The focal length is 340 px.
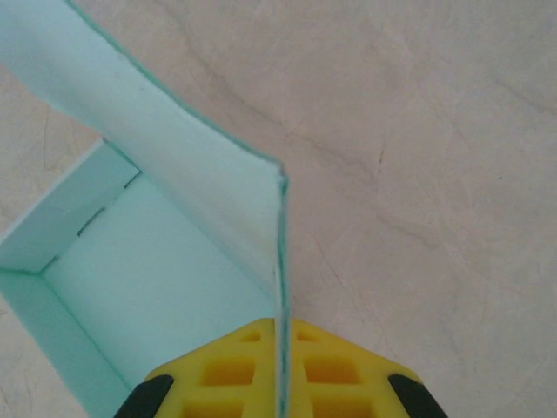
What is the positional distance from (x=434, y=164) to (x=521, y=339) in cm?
12.0

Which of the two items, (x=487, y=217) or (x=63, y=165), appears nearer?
(x=487, y=217)

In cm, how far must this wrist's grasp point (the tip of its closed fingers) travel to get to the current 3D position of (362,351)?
2.8

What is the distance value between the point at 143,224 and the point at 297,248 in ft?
0.346

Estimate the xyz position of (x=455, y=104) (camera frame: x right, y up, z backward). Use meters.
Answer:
(0.131, 0.077, -0.245)

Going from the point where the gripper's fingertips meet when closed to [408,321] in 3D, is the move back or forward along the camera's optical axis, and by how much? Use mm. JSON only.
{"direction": "forward", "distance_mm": 119}

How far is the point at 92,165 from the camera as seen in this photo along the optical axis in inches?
8.45

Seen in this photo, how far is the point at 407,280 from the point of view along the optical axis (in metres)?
0.217

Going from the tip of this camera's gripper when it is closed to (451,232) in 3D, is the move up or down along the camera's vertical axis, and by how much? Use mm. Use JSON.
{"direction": "up", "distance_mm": 20}

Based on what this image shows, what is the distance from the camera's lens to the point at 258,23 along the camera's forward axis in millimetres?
272

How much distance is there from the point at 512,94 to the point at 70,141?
0.328 metres

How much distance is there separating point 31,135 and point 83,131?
0.042 meters

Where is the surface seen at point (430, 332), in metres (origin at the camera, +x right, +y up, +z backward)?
(0.096, -0.075, -0.209)

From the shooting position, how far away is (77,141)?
25.7cm

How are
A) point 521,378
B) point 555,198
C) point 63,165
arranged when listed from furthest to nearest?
point 63,165
point 555,198
point 521,378

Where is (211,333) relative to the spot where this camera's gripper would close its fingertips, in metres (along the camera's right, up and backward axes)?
(-0.040, -0.041, -0.119)

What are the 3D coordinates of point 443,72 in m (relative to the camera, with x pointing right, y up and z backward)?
(0.125, 0.102, -0.251)

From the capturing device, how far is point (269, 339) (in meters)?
0.079

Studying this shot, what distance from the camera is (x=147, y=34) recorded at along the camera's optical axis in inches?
10.88

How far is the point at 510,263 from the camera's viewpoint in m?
0.216

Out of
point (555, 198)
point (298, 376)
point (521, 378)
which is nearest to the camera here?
point (298, 376)

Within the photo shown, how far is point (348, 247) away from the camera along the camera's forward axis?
0.225 metres

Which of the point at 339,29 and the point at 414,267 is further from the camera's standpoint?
the point at 339,29

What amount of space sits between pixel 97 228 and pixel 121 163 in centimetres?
4.8

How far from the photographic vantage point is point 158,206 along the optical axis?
23.3 cm

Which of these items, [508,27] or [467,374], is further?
[508,27]

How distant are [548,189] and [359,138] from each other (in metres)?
0.129
